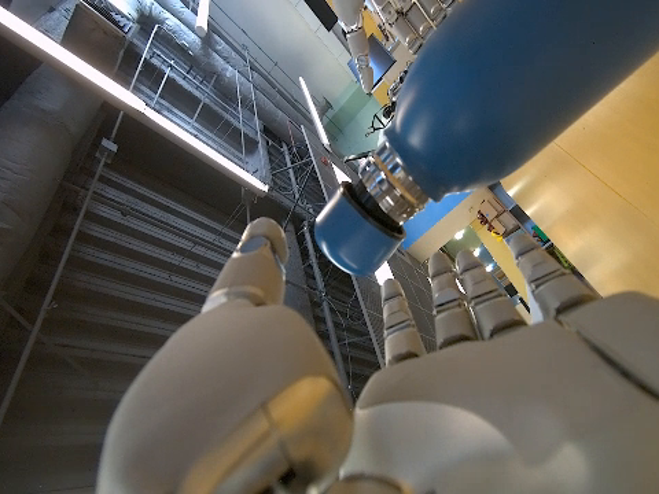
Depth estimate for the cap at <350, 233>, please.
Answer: Around 15 centimeters.
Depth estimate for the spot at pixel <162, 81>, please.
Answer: Around 428 centimeters.
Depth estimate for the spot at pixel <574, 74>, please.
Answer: Around 10 centimeters.
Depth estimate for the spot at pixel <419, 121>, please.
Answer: Around 12 centimeters.
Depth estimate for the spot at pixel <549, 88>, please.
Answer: Around 10 centimeters.
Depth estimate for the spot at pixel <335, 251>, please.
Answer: Around 15 centimeters.
